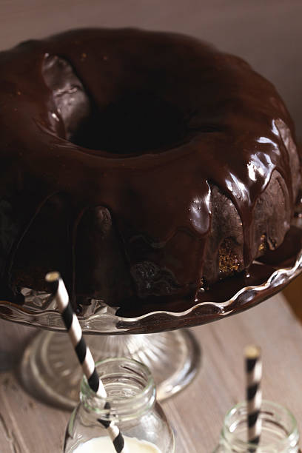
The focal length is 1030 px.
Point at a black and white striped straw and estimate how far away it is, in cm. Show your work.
Position in the image: (84, 353)
Endpoints: (52, 272), (122, 452)
Size in the image = √((122 - 52)² + (452 - 272)²) = 193 px
Actual size ≈ 11.5 cm
Distance from the camera = focal length · actual size / size in the image = 1030 · 11.5 / 193 = 61.4 cm
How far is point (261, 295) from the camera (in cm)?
74.5
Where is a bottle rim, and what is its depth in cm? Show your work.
Position in the image: (266, 411)
Endpoints: (223, 425), (297, 428)
Size in the image = √((297 - 223)² + (428 - 425)²) = 74 px
Actual size ≈ 4.3 cm
Distance from the camera = focal length · actual size / size in the image = 1030 · 4.3 / 74 = 59.9 cm
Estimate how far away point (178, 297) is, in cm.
73.9
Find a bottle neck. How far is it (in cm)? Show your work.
Position in the image: (270, 430)
Endpoints: (221, 431), (297, 431)
Size in the image = 297 - 221 = 76 px
Actual size ≈ 4.6 cm
Distance from the camera = focal length · actual size / size in the image = 1030 · 4.6 / 76 = 62.3 cm
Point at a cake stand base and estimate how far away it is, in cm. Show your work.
Position in the image: (146, 349)
Endpoints: (20, 369), (200, 354)
Size in the image = √((200 - 20)² + (369 - 354)²) = 181 px
Actual size ≈ 15.1 cm
Distance from the camera = focal length · actual size / size in the image = 1030 · 15.1 / 181 = 85.9 cm
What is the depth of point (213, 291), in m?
0.750
